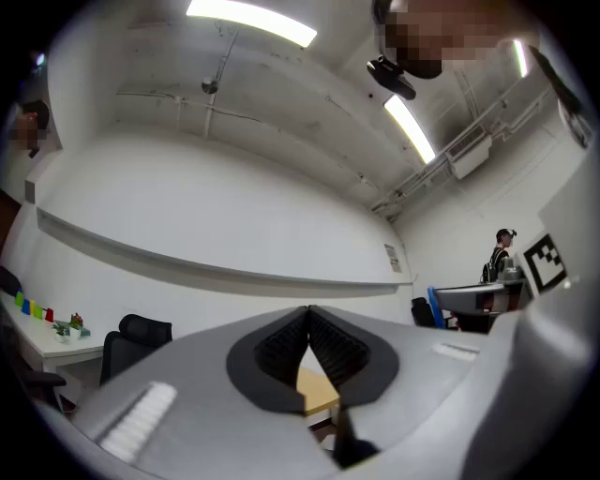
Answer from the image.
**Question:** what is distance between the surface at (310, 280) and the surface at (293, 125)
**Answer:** 195 centimeters

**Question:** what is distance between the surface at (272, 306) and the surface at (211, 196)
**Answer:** 109 centimeters

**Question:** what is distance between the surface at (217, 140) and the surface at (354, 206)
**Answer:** 238 centimeters

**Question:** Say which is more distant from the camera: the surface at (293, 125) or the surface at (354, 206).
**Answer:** the surface at (354, 206)

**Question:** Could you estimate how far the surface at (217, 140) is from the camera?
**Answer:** 146 centimeters

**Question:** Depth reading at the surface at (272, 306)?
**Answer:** 111 centimeters

